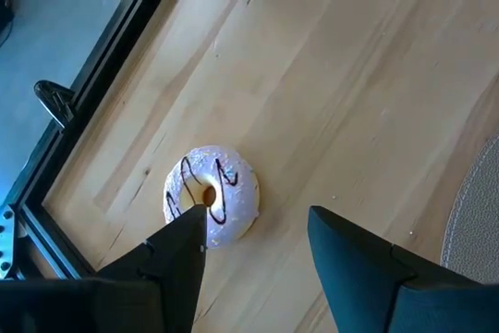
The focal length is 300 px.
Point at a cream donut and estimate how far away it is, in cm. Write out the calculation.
Location: (213, 167)
Edge pixels: (172, 170), (255, 218)
Apparent size = √((255 - 172)² + (218 - 170)²) = 96 px
Actual size ≈ 8.2 cm
Depth = focal length · actual size / apparent size = 300 · 8.2 / 96 = 25.6 cm
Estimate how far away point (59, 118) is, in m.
0.332
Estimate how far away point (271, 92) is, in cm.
26.7
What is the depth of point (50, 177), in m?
0.353
